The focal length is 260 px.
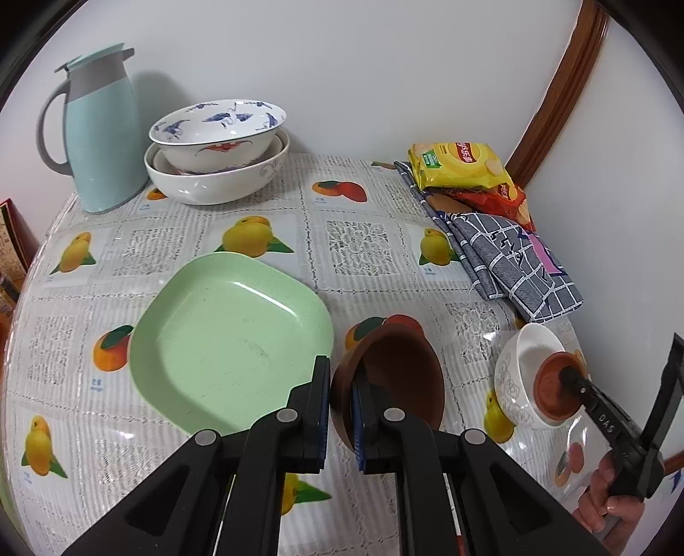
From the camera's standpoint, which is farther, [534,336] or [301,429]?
[534,336]

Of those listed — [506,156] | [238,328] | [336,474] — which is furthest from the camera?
[506,156]

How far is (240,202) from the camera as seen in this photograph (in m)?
0.30

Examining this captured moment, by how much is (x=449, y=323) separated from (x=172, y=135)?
434 millimetres

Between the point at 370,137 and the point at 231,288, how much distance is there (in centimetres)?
39.5

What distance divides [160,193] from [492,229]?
0.49 meters

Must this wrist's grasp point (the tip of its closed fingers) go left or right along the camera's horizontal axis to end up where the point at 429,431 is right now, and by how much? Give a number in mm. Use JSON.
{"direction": "right", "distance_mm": 27}

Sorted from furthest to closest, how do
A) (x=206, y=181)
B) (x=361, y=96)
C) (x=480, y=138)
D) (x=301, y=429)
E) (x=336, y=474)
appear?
(x=480, y=138) > (x=361, y=96) > (x=206, y=181) > (x=336, y=474) > (x=301, y=429)

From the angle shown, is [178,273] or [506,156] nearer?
[178,273]

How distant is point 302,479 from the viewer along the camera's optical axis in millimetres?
164

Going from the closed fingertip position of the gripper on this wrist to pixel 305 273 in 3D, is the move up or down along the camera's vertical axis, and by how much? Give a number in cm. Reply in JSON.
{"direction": "up", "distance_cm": 6.0}

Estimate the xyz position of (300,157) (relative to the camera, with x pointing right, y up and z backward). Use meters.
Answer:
(-0.064, 0.243, -0.406)

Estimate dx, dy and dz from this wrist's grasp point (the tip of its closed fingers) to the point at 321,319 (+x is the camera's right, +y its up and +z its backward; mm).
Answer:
(-12, 18, -71)

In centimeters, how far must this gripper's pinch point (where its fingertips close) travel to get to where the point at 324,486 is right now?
11.5

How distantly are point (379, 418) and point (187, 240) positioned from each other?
0.899 ft

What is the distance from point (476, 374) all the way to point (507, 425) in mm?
75

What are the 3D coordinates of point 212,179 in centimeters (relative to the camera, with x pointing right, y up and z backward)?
(-12.9, 12.2, -22.9)

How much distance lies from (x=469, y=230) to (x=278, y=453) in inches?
13.72

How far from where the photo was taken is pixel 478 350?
10.53 inches

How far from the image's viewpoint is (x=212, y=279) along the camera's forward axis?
0.691ft

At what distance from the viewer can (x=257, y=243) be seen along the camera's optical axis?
26.7 centimetres

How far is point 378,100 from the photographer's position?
14.34 inches

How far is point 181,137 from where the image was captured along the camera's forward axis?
0.28 meters

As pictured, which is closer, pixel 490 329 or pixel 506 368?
pixel 506 368

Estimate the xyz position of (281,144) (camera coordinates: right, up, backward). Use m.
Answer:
(-0.072, 0.197, -0.292)

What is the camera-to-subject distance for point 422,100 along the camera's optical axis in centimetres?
37.0

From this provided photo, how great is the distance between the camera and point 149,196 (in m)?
0.28
